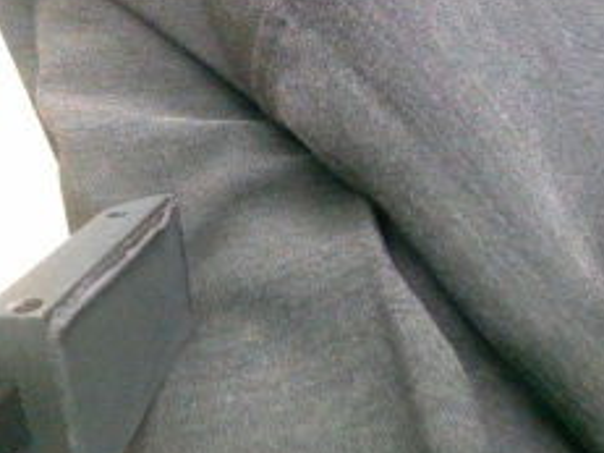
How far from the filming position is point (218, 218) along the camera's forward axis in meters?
0.11

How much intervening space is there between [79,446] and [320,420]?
0.109 ft

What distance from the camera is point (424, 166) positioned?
9.8cm

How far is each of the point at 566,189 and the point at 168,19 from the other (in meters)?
0.09

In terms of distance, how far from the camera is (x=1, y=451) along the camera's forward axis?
0.230 ft

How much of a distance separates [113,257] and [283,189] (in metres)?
0.04

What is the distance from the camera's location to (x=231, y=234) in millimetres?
109

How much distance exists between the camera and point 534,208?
0.09m

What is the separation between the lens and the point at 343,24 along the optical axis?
104 millimetres

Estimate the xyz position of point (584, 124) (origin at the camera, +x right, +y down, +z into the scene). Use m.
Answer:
(0.057, -0.021, 0.109)

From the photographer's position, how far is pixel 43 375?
71 millimetres

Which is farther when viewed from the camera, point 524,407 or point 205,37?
point 205,37

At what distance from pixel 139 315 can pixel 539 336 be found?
0.06 meters

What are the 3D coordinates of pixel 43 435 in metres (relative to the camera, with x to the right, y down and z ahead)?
(-0.031, 0.026, 0.074)

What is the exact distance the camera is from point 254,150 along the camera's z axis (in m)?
0.12

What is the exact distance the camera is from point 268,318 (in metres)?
0.10

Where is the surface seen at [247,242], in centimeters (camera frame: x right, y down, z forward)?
(-1.0, 0.3, 10.7)

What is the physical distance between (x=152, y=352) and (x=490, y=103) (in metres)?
0.07

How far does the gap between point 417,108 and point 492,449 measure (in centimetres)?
5.8

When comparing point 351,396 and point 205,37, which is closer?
point 351,396
